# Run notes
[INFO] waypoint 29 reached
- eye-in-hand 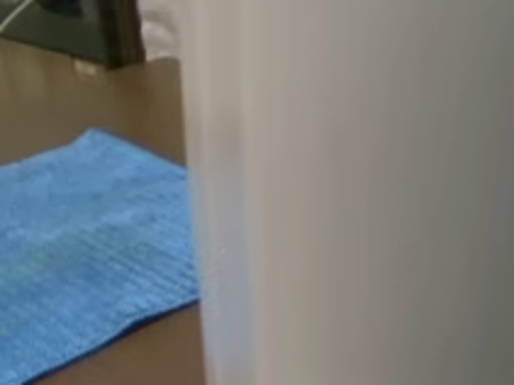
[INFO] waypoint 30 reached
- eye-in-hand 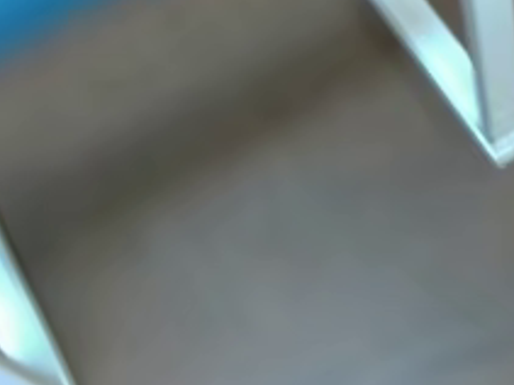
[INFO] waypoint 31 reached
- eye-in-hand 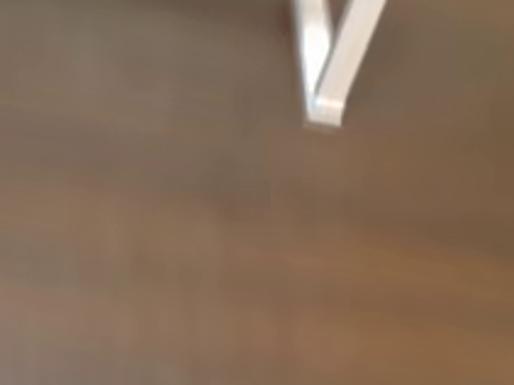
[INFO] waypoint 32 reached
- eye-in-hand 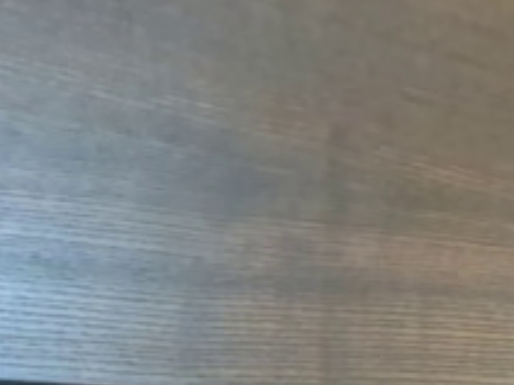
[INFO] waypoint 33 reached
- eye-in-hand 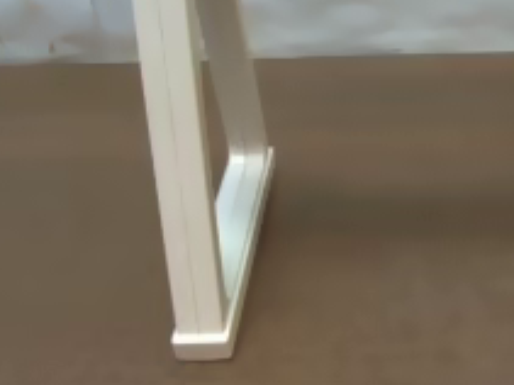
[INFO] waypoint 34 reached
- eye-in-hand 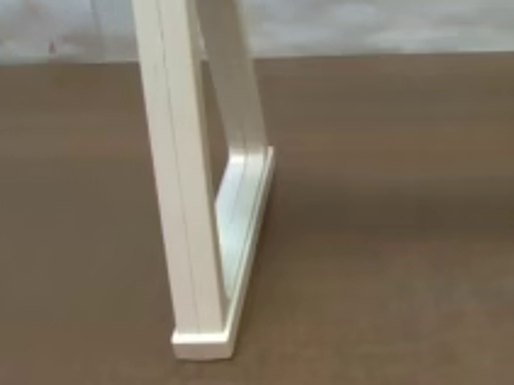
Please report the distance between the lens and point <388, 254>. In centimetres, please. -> 40.9cm
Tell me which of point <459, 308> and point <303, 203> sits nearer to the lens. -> point <459, 308>
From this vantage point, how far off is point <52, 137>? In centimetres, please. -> 55.7cm
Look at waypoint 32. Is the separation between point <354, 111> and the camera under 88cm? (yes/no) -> yes
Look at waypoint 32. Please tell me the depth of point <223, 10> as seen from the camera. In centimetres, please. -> 36.3cm
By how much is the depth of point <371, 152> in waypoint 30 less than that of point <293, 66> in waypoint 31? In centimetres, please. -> 13.2cm
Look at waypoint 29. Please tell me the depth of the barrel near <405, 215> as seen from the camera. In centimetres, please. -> 5.2cm
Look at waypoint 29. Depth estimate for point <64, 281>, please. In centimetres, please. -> 46.7cm
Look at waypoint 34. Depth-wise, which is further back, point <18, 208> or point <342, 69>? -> point <342, 69>
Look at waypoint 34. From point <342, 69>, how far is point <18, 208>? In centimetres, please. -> 25.1cm
